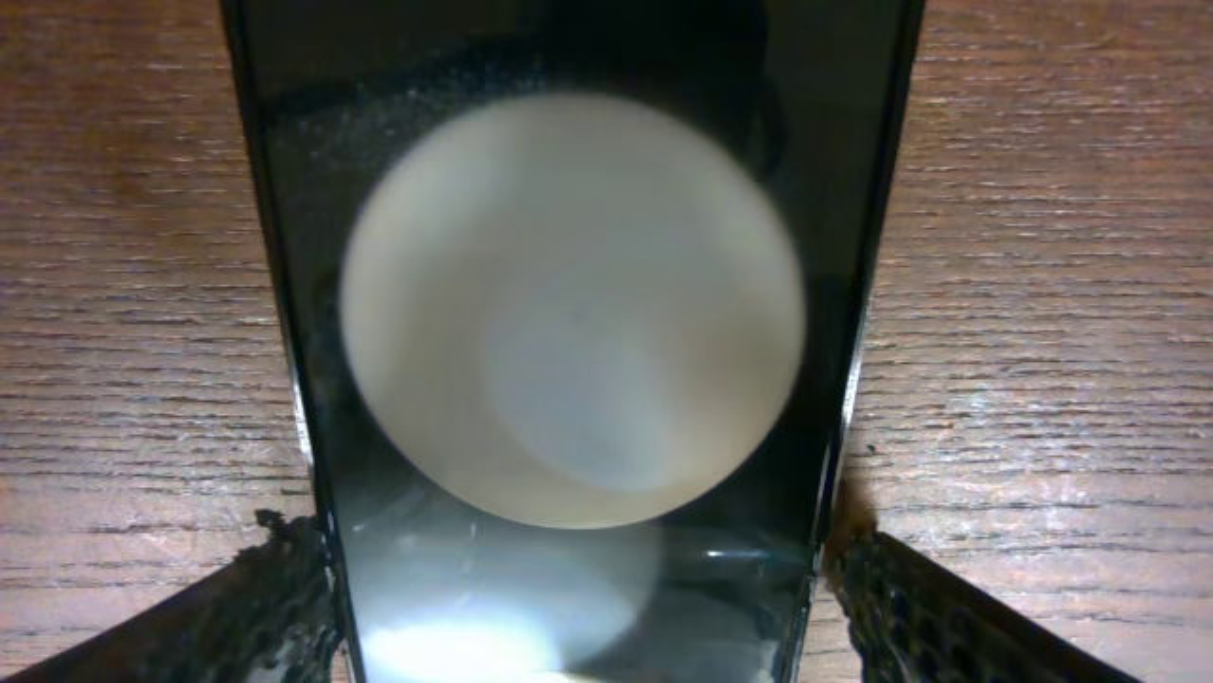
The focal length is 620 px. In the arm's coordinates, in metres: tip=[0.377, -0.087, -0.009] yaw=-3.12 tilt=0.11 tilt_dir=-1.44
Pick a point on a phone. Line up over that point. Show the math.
Phone: at (486, 598)
Where the gripper would land: (601, 560)
Offset right in the image ≈ -0.017 m
Offset up in the image ≈ -0.003 m
Image right, in the arm's axes = (cos(yaw), sin(yaw)) = (cos(-3.12), sin(-3.12)) = (-1.000, -0.022)
Image up, in the arm's axes = (-sin(yaw), cos(yaw)) = (0.022, -1.000)
Move = offset right · image right + offset up · image up = -0.017 · (-1.000, -0.022) + (-0.003) · (0.022, -1.000) = (0.017, 0.003) m
Goal = tip + move = (0.377, -0.087) + (0.017, 0.003) = (0.394, -0.084) m
Distance to move = √(0.017² + 0.003²) = 0.017 m
Lined up already (within 0.02 m)? 0.017 < 0.02, so yes
